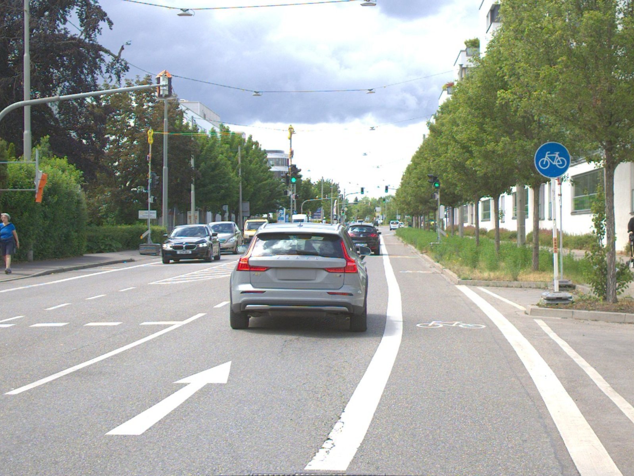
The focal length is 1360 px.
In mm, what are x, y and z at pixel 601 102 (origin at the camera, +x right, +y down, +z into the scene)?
(4362, -2069, 20833)

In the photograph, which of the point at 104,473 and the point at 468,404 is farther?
the point at 468,404

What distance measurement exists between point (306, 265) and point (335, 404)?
20.6ft

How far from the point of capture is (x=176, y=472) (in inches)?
311

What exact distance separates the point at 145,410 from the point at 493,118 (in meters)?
23.2

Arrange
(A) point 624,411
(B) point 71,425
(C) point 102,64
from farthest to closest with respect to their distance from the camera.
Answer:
(C) point 102,64 > (A) point 624,411 > (B) point 71,425

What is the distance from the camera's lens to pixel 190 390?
37.9 feet

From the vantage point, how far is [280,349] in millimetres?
15488

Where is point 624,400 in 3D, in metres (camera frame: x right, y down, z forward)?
(2.57, 1.35, 11.38)

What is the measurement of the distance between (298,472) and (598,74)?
48.0ft

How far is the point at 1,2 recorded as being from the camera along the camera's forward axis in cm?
6667

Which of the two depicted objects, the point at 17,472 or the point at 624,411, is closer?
the point at 17,472

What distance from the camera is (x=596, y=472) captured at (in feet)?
26.6

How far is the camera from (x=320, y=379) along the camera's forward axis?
41.8 ft

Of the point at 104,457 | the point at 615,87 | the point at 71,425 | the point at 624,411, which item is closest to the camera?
the point at 104,457

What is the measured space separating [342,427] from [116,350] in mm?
6236

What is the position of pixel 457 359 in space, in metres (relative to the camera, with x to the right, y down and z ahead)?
(1.52, 1.31, 14.79)

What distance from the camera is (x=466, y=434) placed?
31.2 ft

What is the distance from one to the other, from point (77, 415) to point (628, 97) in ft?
43.2

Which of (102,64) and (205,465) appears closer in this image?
(205,465)

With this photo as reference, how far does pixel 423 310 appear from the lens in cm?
2305

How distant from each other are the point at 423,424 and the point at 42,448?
9.11 ft

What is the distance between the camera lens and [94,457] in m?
8.39
